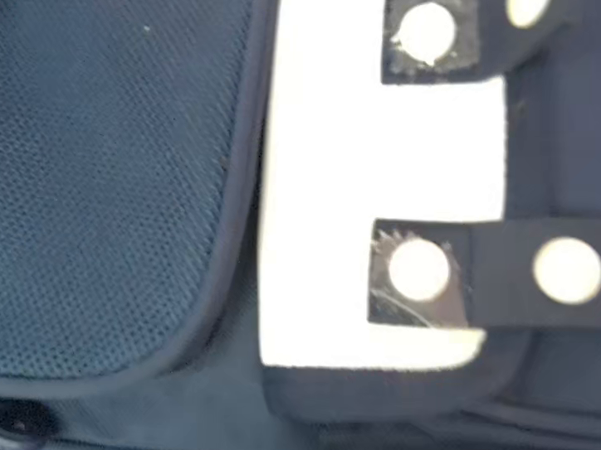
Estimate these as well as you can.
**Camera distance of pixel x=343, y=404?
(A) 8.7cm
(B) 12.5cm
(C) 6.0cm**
(B)

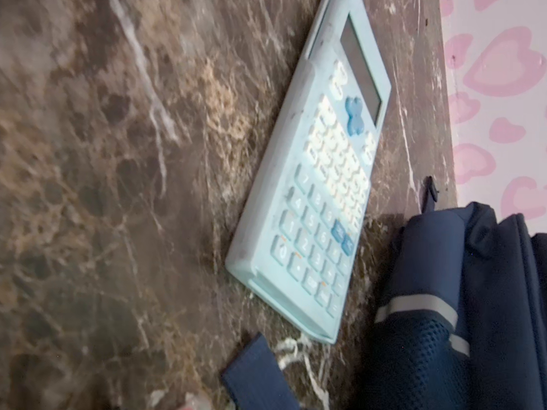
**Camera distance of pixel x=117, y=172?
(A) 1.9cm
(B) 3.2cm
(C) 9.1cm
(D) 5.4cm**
(C)

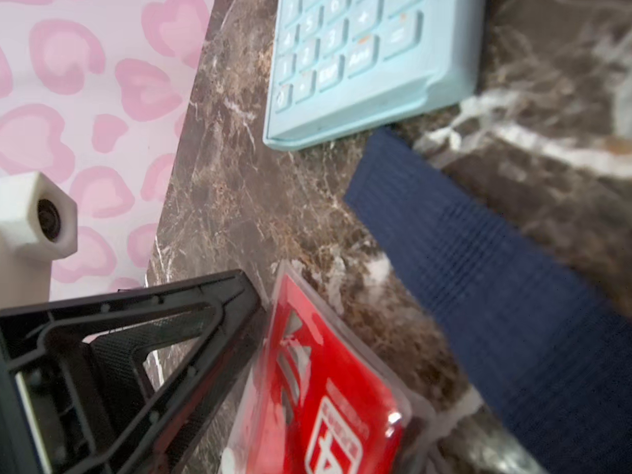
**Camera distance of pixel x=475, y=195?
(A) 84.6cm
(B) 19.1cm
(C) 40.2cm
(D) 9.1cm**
(D)

